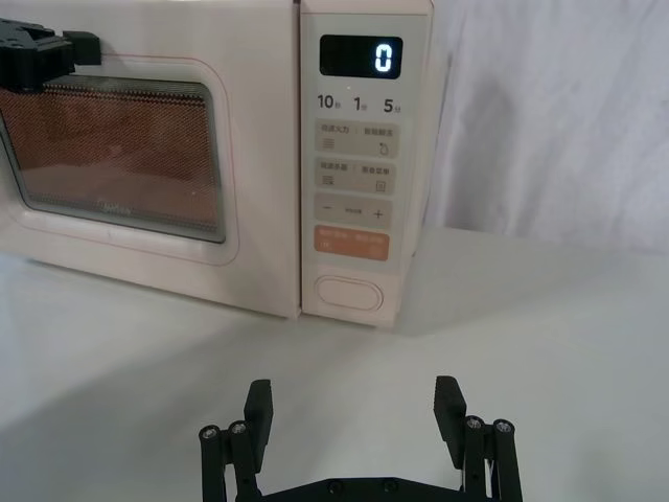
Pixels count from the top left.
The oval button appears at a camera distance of 34.2 cm.
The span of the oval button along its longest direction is 5.6 cm.
